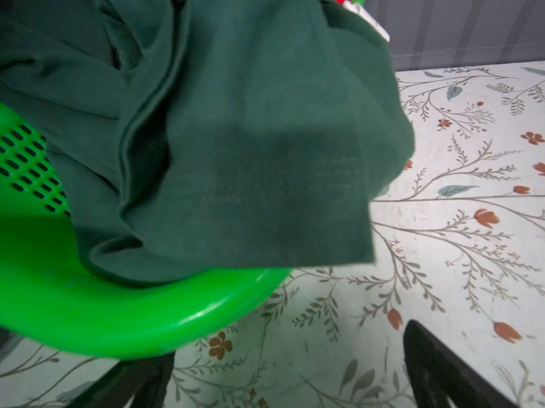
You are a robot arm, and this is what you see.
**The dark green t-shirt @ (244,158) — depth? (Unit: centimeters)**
6.2 centimeters

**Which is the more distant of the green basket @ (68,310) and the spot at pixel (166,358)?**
the spot at pixel (166,358)

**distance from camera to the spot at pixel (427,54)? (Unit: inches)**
12.6 inches

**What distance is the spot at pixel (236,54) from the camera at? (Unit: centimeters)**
7.2 centimeters

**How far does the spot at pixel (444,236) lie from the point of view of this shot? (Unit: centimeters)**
15.5 centimeters

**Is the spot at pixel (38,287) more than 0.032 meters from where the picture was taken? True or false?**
true

